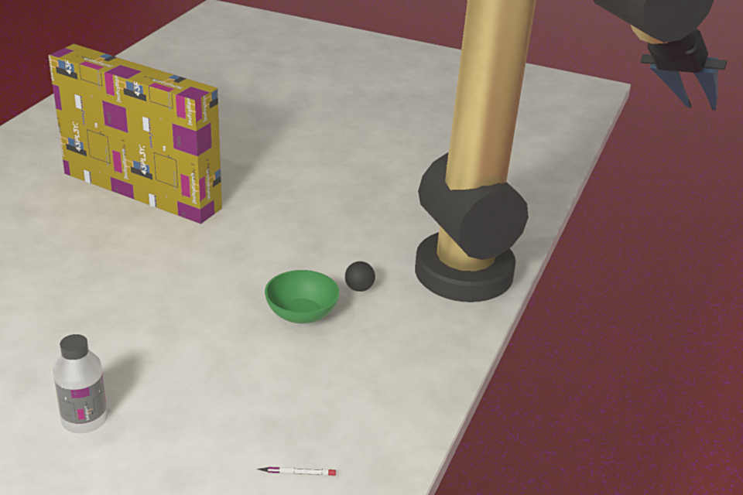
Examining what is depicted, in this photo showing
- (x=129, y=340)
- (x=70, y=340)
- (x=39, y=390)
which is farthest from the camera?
(x=129, y=340)

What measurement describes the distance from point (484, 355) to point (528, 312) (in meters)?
1.478

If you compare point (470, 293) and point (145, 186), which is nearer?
point (470, 293)

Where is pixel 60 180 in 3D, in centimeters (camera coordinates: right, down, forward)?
(-49.8, -10.7, 164.9)

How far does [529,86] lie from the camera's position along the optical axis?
204.0 centimetres

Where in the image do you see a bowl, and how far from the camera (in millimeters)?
[302, 295], 1412 millimeters

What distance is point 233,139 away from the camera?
5.884ft

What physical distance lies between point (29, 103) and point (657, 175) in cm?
221.5

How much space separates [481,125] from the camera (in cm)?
130.9

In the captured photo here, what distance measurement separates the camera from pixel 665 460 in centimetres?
234.3

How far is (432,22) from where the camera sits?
4523 millimetres

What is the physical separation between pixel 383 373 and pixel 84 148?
64.3 cm

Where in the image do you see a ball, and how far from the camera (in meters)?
(360, 276), 1.410 meters

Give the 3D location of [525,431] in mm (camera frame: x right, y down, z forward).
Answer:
(360, 430, 2399)

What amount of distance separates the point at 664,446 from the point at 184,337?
56.48 inches

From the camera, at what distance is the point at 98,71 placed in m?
1.515

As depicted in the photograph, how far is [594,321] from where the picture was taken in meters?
2.768

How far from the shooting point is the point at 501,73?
1270mm

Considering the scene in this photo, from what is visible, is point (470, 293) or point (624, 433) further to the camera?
point (624, 433)
